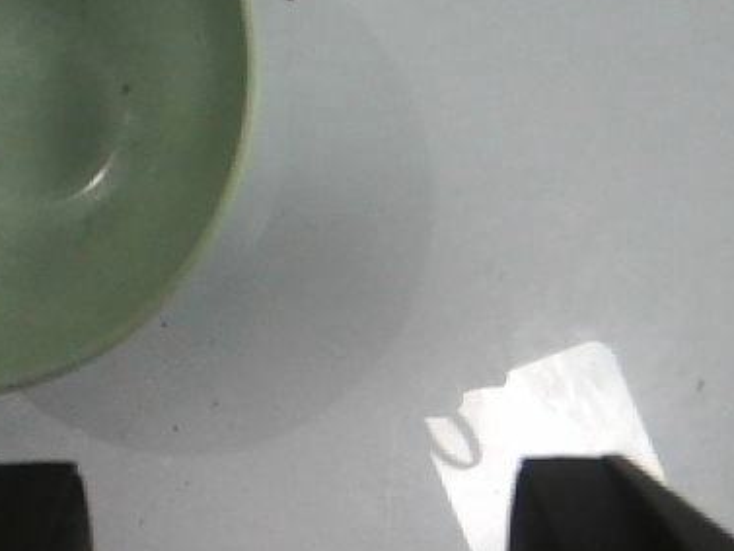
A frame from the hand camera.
Would the surface at 491,367 be more than 500 mm from the camera in this shot? True or false? false
From where this photo was taken, how far away is the surface at 41,213? Answer in a sentence. Its depth is about 256 mm.
Tell which is farther away: the surface at 244,69 or the surface at 300,431. Answer in a sentence. The surface at 300,431 is the more distant one.
Could you check if the surface at 501,468 is closer to the camera than 400 mm? True or false? true
Measure the surface at 501,468 to the surface at 491,367, straight line. Tell me briefly. Close to 27 mm.
So how far away from us is the surface at 51,205 in this picture? Tell me briefly. Roughly 256 mm.
